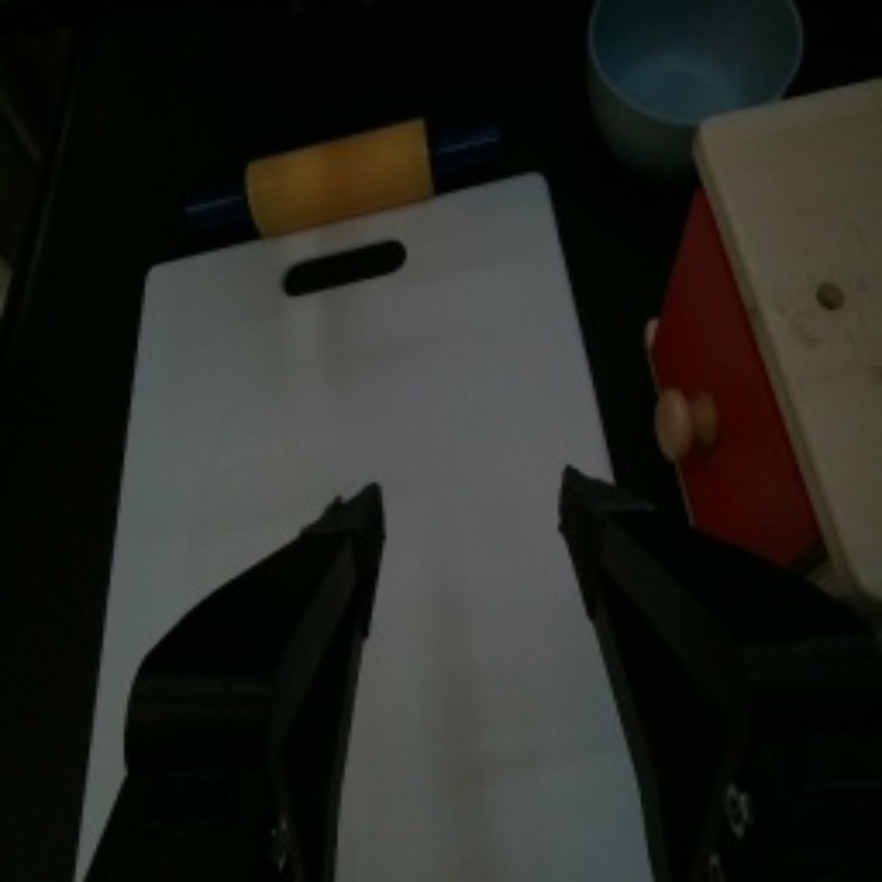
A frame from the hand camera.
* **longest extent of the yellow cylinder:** 11.1 cm
